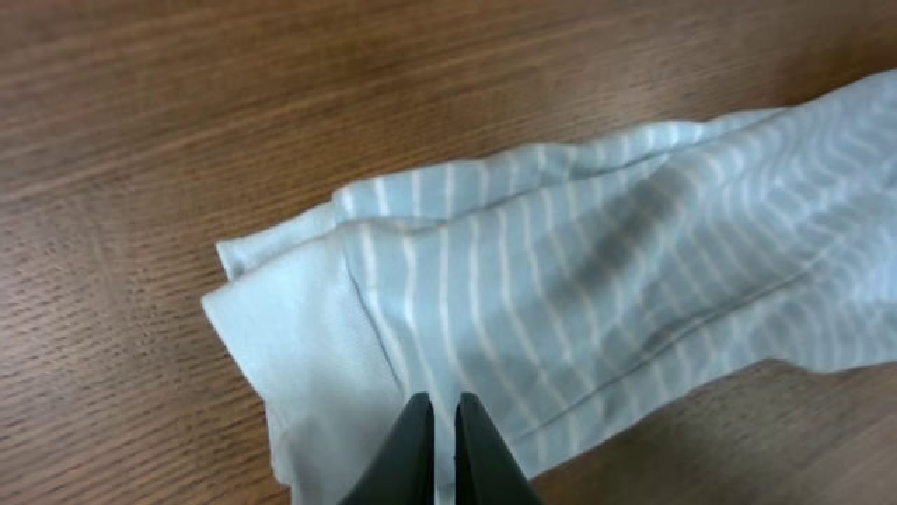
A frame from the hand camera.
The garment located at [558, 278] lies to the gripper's right.
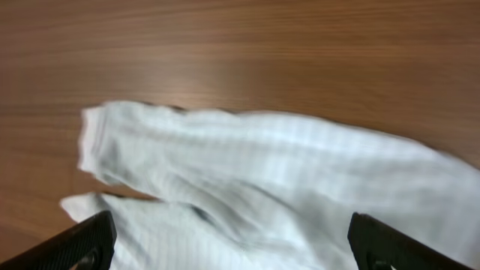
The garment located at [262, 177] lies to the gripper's right.
